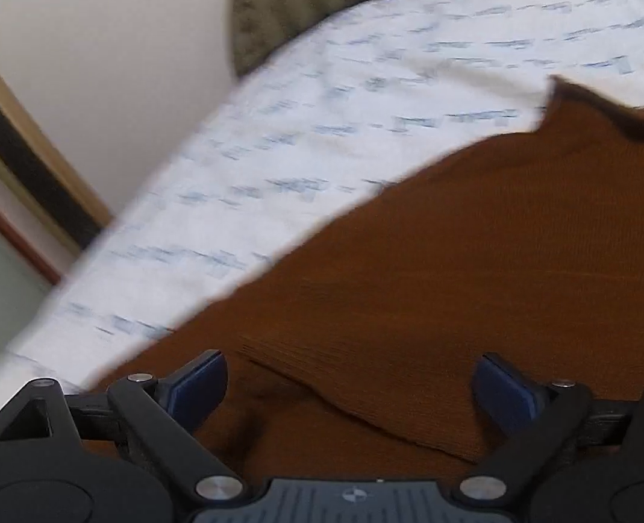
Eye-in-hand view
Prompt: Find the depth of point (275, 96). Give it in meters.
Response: 0.505 m

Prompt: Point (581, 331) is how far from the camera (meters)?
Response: 0.161 m

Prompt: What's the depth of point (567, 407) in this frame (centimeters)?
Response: 7.9 cm

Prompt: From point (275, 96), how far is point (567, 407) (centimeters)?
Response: 49.3 cm

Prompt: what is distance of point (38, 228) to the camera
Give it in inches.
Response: 41.5 in

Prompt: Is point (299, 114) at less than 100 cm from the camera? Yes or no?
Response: yes

